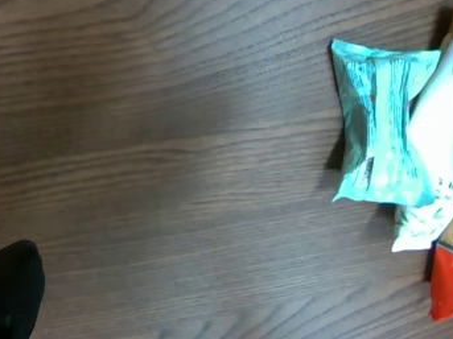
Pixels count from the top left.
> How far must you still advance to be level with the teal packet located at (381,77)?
231 mm
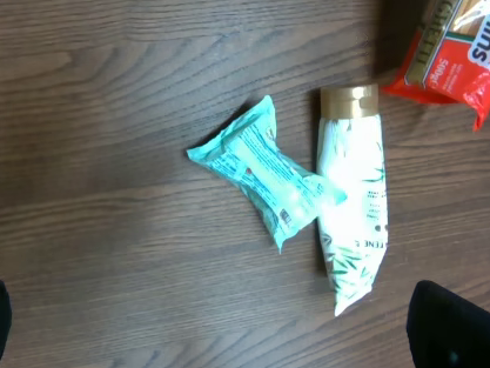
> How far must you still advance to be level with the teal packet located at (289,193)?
214 mm
